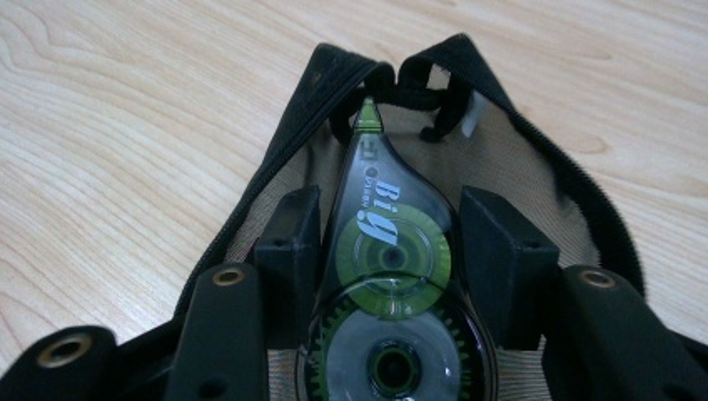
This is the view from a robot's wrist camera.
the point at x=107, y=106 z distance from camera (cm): 21.4
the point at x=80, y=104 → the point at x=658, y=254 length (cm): 31.5
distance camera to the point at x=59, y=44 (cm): 24.0
